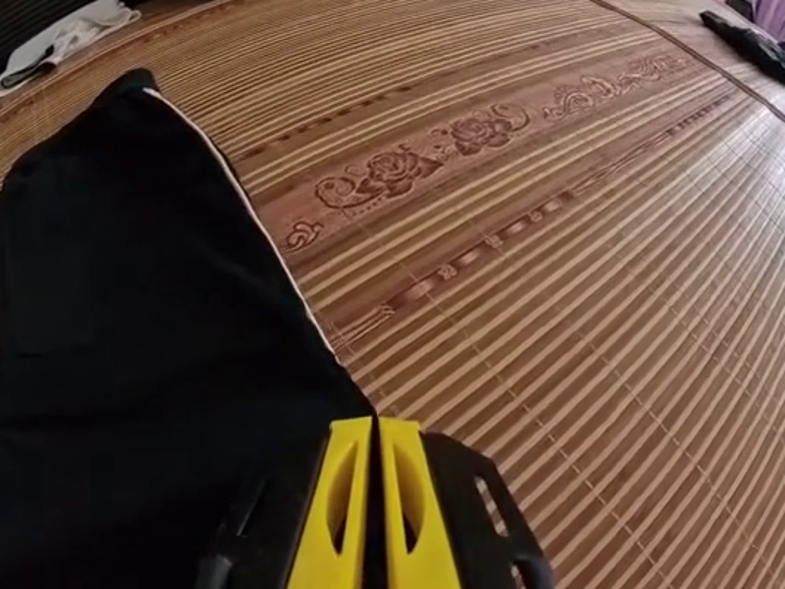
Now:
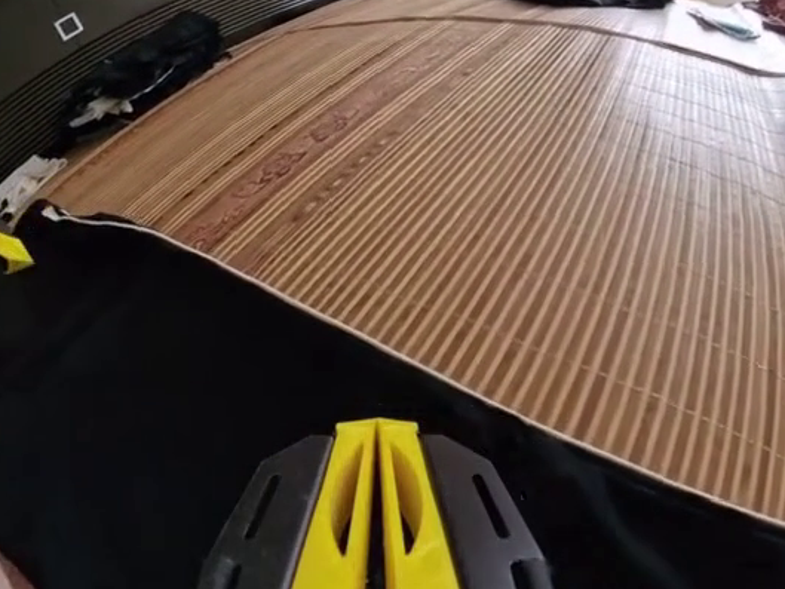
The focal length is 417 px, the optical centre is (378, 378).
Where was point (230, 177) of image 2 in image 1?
[325, 147]
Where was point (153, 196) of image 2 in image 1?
[214, 125]
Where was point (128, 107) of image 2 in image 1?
out of view
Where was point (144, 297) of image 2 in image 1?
[149, 332]
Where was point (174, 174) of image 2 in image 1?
[252, 100]
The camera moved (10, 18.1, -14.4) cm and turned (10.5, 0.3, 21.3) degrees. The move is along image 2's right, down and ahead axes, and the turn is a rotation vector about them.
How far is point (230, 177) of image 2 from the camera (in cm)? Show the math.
Match in image 1: (325, 147)
Lens distortion: too large to triangulate
Estimated depth ≈ 59.1 cm
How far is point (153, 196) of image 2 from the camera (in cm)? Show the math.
Match in image 1: (214, 125)
Lens distortion: too large to triangulate
Estimated depth ≈ 62.9 cm
